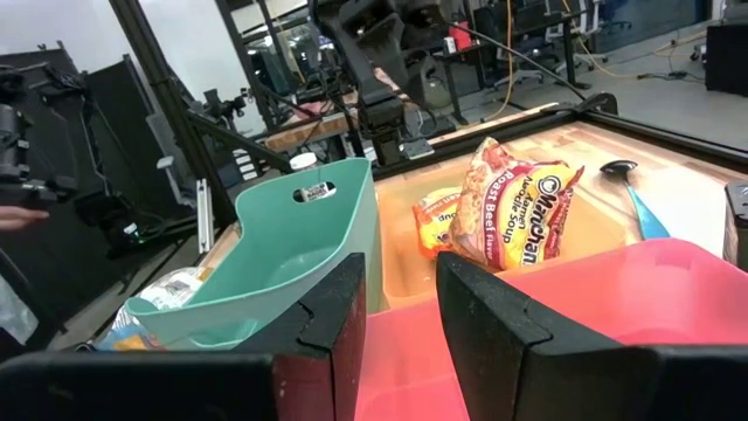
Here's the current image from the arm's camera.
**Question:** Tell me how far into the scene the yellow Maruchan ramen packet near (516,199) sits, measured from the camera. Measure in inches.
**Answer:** 13.9 inches

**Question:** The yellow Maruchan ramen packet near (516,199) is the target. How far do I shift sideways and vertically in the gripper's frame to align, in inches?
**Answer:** 4.8 inches to the right, then 2.3 inches down

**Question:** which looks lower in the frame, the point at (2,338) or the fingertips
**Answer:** the point at (2,338)

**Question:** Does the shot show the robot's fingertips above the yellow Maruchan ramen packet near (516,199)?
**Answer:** no

